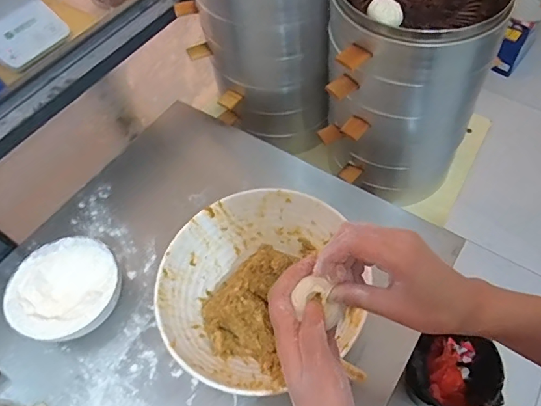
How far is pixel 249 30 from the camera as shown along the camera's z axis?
2.374 feet

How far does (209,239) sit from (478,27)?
448 mm

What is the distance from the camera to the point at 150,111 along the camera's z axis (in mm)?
913

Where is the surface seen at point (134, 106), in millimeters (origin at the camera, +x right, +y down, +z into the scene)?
(-257, -187, 891)

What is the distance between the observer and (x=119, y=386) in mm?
613

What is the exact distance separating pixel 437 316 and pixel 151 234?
1.726ft

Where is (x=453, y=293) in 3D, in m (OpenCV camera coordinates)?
(0.130, 0.064, 0.300)

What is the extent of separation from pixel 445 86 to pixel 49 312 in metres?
0.618

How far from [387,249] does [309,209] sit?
0.330m

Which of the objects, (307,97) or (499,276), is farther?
(499,276)

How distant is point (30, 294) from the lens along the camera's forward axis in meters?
0.617

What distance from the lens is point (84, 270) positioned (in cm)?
63.8

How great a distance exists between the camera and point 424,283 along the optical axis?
29.7 cm

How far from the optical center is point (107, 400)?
0.605 m

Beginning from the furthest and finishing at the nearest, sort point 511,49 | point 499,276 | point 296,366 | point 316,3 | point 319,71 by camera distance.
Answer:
point 511,49 → point 499,276 → point 319,71 → point 316,3 → point 296,366

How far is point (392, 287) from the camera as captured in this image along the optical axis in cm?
30.8

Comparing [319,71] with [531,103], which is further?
[531,103]

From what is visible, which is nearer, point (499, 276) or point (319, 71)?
point (319, 71)

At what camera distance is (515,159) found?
1.714 meters

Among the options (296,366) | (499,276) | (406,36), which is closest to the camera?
(296,366)

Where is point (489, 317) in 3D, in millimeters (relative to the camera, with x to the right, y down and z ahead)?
(162, 84, 310)

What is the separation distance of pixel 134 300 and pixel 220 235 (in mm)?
161

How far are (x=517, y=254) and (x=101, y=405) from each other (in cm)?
141.1
